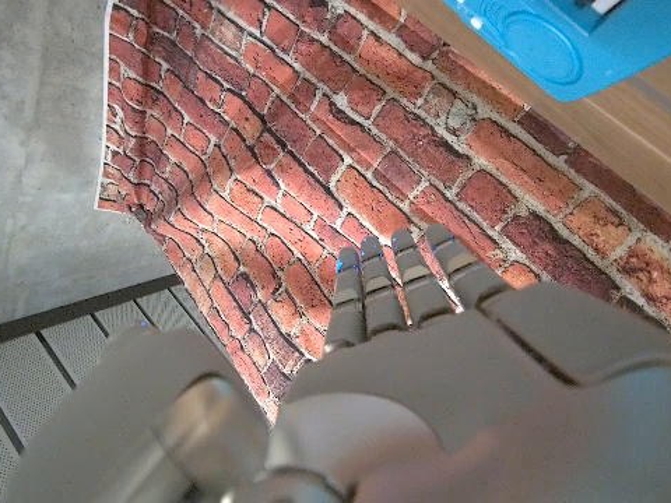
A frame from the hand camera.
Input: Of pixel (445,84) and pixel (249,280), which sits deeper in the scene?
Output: pixel (249,280)
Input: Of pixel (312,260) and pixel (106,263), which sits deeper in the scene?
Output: pixel (106,263)
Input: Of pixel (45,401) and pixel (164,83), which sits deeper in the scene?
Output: pixel (45,401)
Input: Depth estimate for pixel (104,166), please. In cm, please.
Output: 107.9
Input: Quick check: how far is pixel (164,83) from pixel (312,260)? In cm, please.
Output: 68.8
